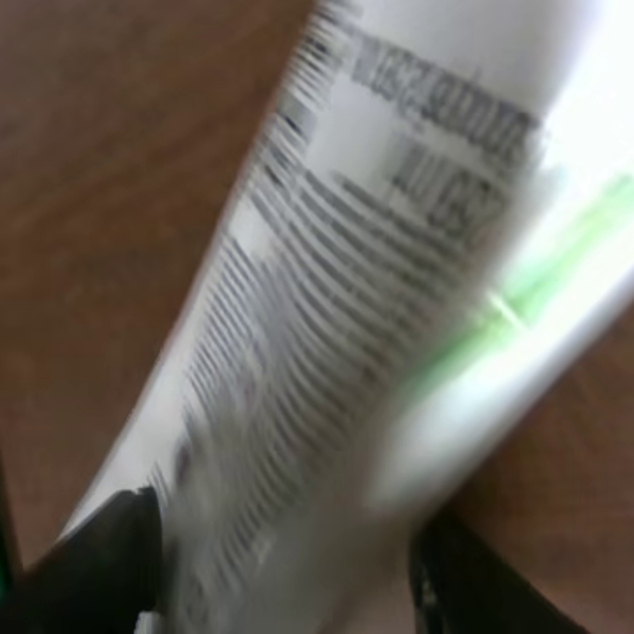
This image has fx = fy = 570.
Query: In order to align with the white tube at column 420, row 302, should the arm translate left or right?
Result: Right
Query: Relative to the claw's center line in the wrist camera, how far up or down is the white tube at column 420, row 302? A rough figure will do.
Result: 4 cm up
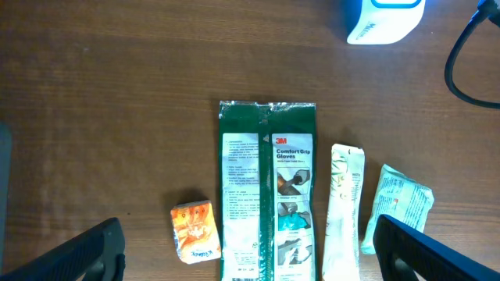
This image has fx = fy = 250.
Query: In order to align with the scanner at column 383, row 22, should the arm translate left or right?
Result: Right
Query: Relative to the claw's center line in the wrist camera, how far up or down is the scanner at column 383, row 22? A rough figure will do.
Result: 7 cm up
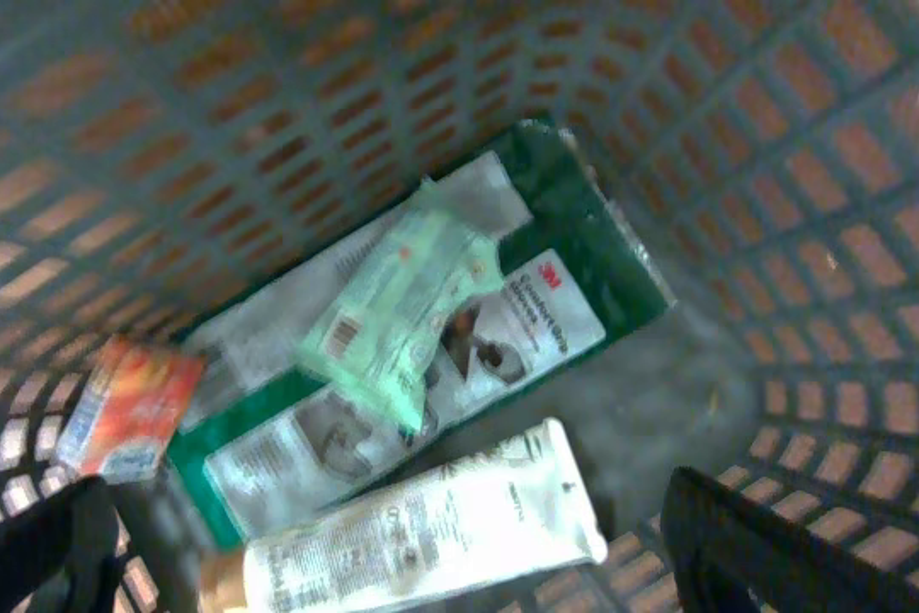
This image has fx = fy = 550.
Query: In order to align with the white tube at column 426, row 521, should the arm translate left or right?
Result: Right
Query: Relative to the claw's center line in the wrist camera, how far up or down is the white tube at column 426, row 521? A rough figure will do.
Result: 16 cm down
